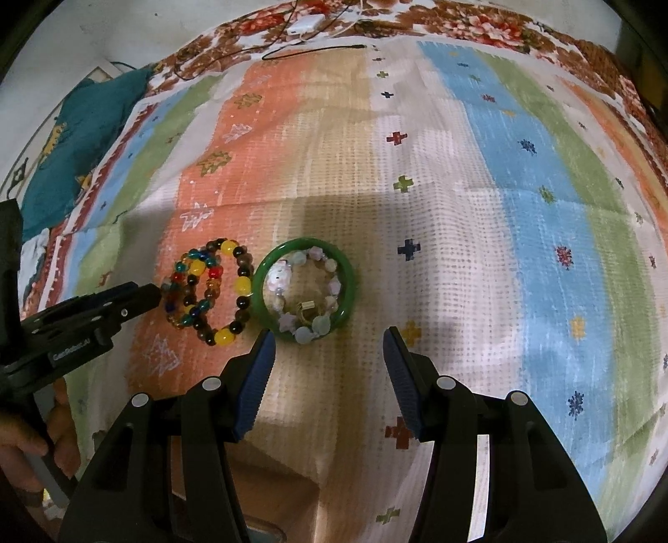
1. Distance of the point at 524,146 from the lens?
about 0.183 m
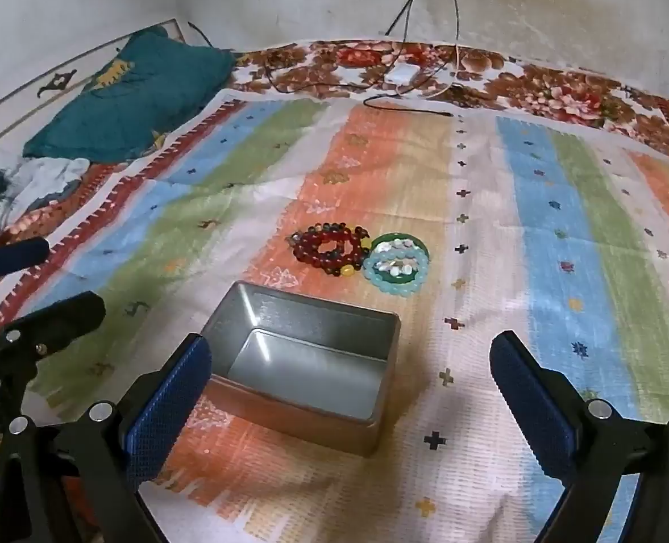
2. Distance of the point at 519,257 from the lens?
about 0.372 m
